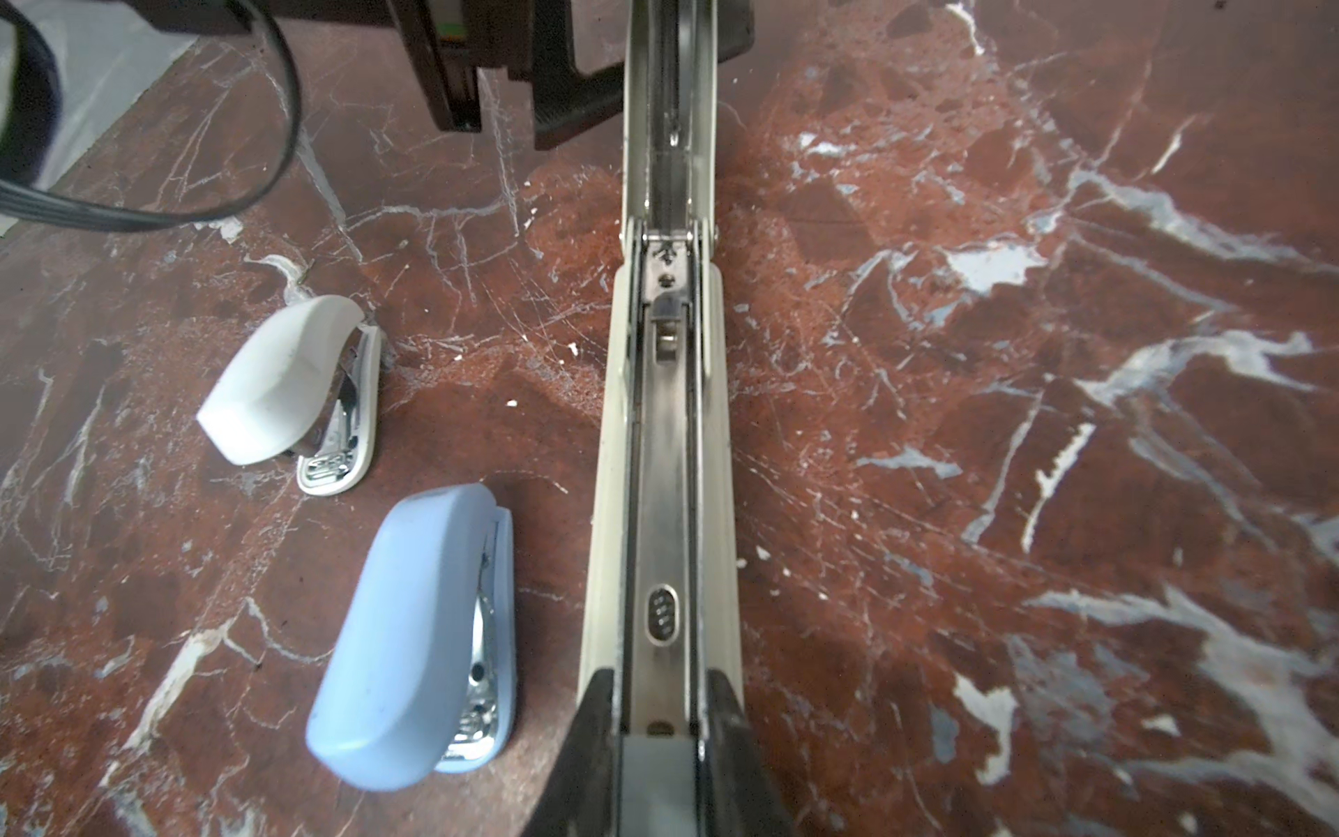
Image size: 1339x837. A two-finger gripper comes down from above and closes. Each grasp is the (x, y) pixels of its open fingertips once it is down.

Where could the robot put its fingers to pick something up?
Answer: [[455, 828], [462, 462]]

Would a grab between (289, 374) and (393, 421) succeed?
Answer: Yes

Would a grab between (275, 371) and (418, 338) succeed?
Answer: Yes

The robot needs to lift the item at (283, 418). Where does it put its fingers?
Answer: [[273, 506], [387, 294]]

